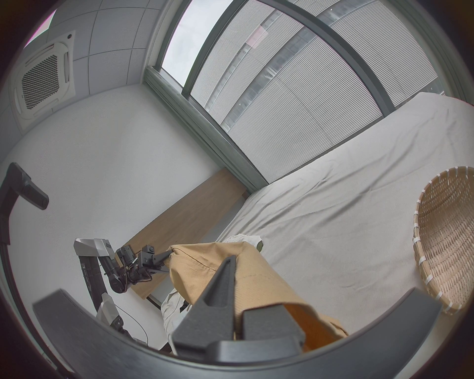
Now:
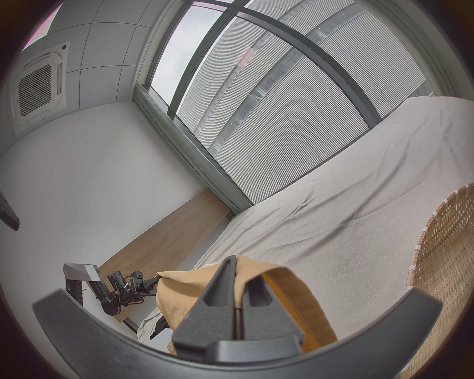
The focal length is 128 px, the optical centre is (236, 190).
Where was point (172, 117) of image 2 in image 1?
[187, 97]
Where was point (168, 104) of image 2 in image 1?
[182, 84]
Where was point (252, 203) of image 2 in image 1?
[268, 182]
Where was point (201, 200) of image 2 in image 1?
[219, 179]
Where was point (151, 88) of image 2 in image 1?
[162, 69]
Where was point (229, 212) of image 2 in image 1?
[246, 191]
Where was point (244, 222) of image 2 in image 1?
[263, 198]
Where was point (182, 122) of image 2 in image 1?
[197, 102]
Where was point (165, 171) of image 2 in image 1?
[183, 151]
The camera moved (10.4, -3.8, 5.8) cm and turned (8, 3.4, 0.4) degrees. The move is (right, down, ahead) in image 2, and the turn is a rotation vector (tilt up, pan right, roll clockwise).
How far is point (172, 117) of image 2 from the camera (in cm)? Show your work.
Match in image 1: (187, 97)
Lens distortion: too large to triangulate
Depth by eye ≈ 147.6 cm
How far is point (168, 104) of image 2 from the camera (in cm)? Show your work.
Match in image 1: (182, 84)
Lens distortion: too large to triangulate
Depth by eye ≈ 150.6 cm
